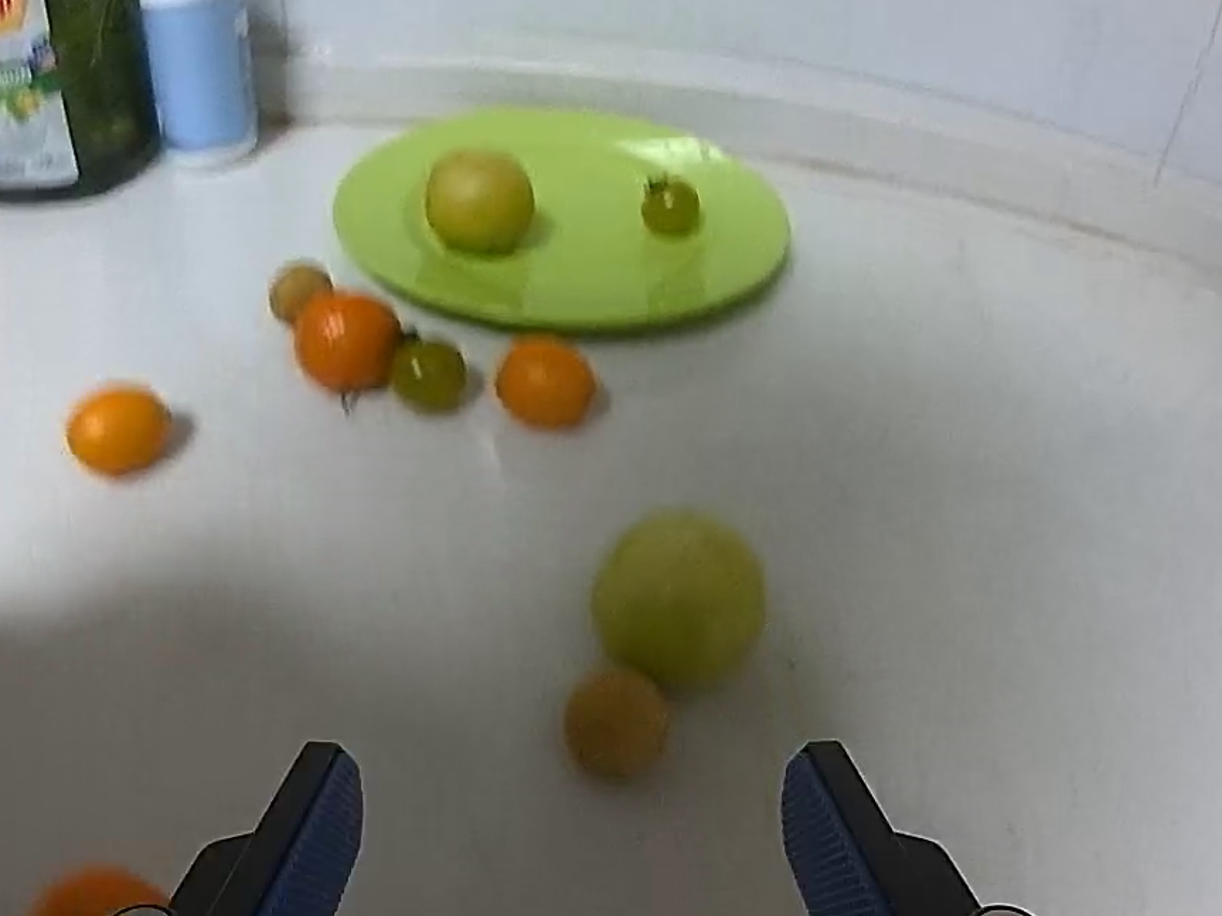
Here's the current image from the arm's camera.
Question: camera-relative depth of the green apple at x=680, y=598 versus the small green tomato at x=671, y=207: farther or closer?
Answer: closer

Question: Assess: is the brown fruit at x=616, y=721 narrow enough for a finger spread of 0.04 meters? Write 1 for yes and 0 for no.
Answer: 1

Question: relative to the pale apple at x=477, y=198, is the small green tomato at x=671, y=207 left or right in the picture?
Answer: right

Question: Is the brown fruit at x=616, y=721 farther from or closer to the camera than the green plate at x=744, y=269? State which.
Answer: closer

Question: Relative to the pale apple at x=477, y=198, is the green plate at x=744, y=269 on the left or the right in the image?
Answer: right

